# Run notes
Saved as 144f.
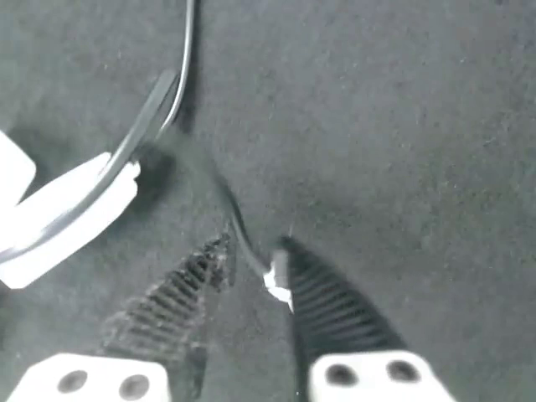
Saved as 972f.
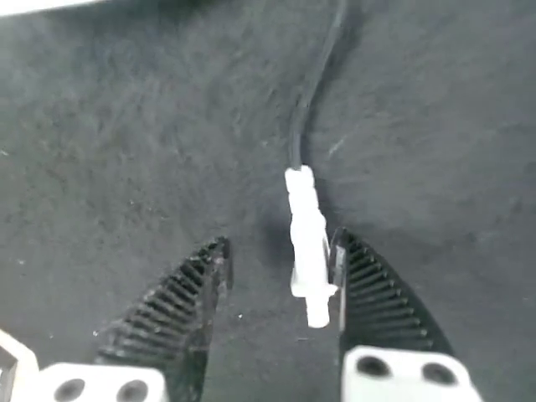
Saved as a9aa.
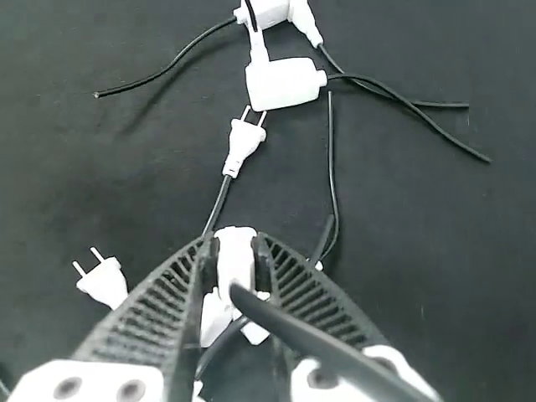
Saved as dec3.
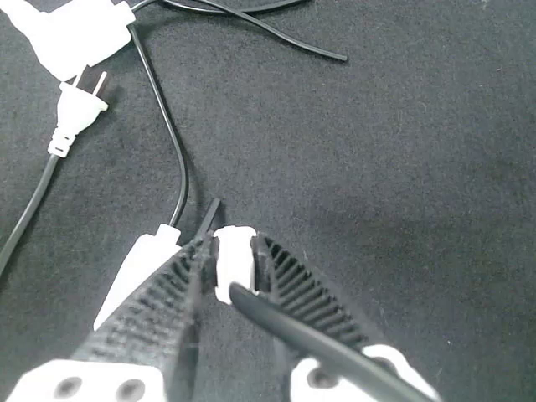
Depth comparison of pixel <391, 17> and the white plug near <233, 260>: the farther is pixel <391, 17>.
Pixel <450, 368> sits 7.3 inches from the camera.
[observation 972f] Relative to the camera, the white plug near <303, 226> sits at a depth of 4.8 inches.
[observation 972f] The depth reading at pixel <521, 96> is 4.2 inches.
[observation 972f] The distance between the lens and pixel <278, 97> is 4.4 inches.
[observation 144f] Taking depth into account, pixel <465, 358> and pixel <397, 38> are 5.9 inches apart.
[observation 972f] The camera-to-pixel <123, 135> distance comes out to 4.8 inches.
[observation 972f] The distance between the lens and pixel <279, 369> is 6.6 inches.
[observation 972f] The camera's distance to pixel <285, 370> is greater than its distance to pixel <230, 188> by 1.6 inches.
